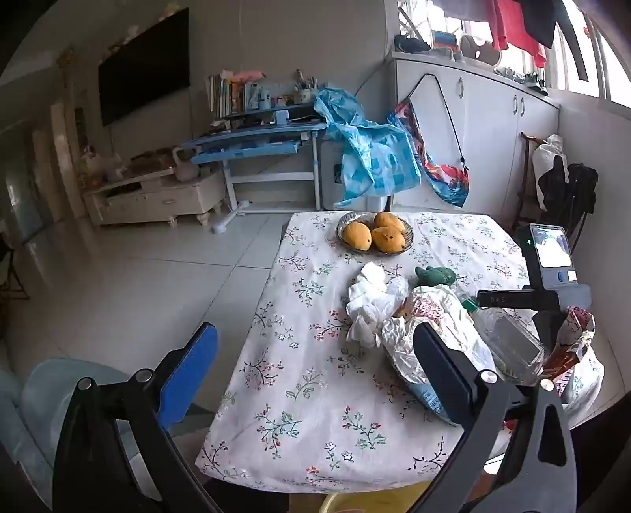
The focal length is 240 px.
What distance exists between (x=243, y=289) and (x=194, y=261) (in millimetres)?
399

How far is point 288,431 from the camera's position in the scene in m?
0.18

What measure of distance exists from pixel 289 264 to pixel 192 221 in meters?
1.49

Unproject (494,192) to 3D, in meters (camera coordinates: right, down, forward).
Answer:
(1.126, -0.400, 1.173)

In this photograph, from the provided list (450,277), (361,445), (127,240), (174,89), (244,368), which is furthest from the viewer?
(127,240)

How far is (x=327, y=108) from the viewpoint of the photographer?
112.2 cm

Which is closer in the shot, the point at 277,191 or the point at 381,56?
the point at 381,56

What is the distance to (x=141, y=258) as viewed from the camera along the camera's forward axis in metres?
1.25

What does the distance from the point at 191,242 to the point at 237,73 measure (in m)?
1.16

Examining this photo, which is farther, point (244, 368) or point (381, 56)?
point (381, 56)

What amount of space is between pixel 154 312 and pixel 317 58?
5.386 ft

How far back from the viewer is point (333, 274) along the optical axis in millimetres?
374

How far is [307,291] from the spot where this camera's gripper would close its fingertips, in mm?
215

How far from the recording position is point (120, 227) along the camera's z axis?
5.546 feet

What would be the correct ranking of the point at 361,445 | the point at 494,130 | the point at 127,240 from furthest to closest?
the point at 127,240 > the point at 494,130 > the point at 361,445

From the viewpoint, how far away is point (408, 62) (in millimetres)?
883

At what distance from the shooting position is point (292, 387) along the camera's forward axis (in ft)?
0.73

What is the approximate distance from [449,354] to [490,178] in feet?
5.09

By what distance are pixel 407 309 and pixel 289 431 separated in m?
0.16

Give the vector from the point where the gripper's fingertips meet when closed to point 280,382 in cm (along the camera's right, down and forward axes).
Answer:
(-3.5, 9.5, 9.5)

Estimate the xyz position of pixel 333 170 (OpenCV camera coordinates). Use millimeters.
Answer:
(107, -490, 1321)

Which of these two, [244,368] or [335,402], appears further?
[244,368]

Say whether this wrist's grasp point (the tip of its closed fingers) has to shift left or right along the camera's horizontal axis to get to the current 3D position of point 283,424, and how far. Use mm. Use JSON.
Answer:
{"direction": "left", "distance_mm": 29}

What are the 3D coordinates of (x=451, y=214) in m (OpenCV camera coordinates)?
(0.334, -0.101, 0.518)

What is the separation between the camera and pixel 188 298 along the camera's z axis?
0.96m

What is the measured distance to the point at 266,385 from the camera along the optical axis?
0.22 m

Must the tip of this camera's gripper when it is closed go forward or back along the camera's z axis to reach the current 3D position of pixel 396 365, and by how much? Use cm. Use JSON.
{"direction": "forward", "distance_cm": 5.6}
